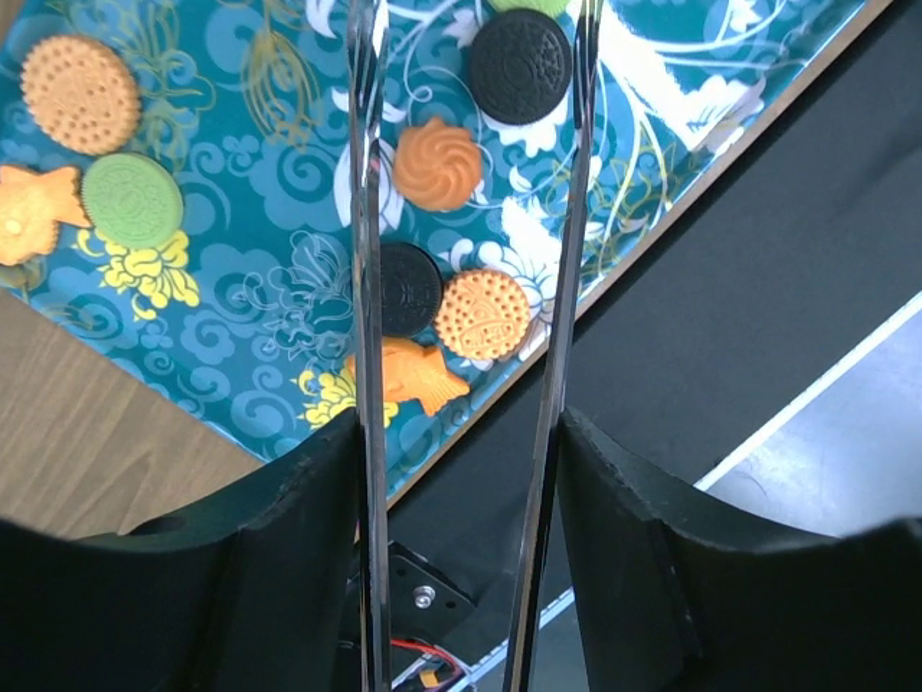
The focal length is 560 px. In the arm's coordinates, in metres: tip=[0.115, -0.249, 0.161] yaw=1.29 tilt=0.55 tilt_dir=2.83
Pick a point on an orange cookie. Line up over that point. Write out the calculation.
Orange cookie: pixel (484, 313)
Going straight down, the gripper lands at: (456, 295)
Gap right in the image ≈ 0.014 m
Gap up in the image ≈ -0.009 m
Image right, in the arm's axes = (cos(yaw), sin(yaw)) = (cos(1.29), sin(1.29)) = (0.277, 0.961)
Image up, in the arm's axes = (-sin(yaw), cos(yaw)) = (-0.961, 0.277)
Move = gap right × image right + gap up × image up = 0.014 × (0.277, 0.961) + (-0.009) × (-0.961, 0.277) = (0.013, 0.011) m
Target = tip + move = (0.115, -0.249) + (0.013, 0.011) = (0.128, -0.238) m
Length of the move = √(0.013² + 0.011²) = 0.017 m
Already lined up (within 0.02 m)? 0.017 < 0.02, so yes
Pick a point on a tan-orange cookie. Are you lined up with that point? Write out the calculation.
Tan-orange cookie: pixel (78, 85)
Going straight down, the gripper lands at: (456, 295)
Gap right in the image ≈ -0.163 m
Gap up in the image ≈ 0.097 m
Image right, in the arm's axes = (cos(yaw), sin(yaw)) = (cos(1.29), sin(1.29)) = (0.277, 0.961)
Image up, in the arm's axes = (-sin(yaw), cos(yaw)) = (-0.961, 0.277)
Move = gap right × image right + gap up × image up = -0.163 × (0.277, 0.961) + 0.097 × (-0.961, 0.277) = (-0.138, -0.130) m
Target = tip + move = (0.115, -0.249) + (-0.138, -0.130) = (-0.023, -0.379) m
Length of the move = √((-0.138)² + (-0.130)²) = 0.190 m
Lined up (within 0.02 m)? 0.190 ≥ 0.02, so no
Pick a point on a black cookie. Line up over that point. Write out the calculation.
Black cookie: pixel (520, 68)
Going straight down, the gripper lands at: (456, 295)
Gap right in the image ≈ 0.029 m
Gap up in the image ≈ 0.101 m
Image right, in the arm's axes = (cos(yaw), sin(yaw)) = (cos(1.29), sin(1.29)) = (0.277, 0.961)
Image up, in the arm's axes = (-sin(yaw), cos(yaw)) = (-0.961, 0.277)
Move = gap right × image right + gap up × image up = 0.029 × (0.277, 0.961) + 0.101 × (-0.961, 0.277) = (-0.089, 0.056) m
Target = tip + move = (0.115, -0.249) + (-0.089, 0.056) = (0.026, -0.193) m
Length of the move = √((-0.089)² + 0.056²) = 0.105 m
Already lined up (within 0.02 m)? 0.105 ≥ 0.02, so no
